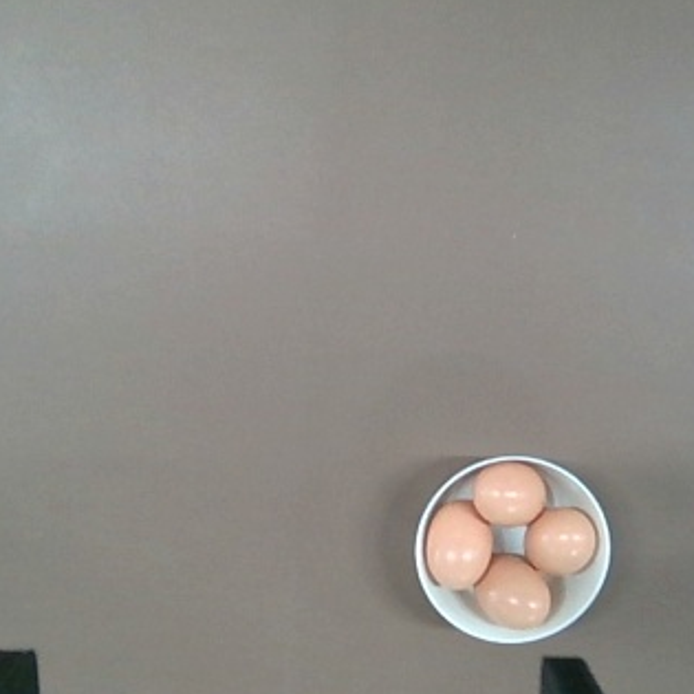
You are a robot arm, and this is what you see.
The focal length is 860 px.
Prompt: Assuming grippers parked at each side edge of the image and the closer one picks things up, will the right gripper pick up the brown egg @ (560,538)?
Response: Yes.

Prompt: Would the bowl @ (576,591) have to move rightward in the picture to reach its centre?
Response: No.

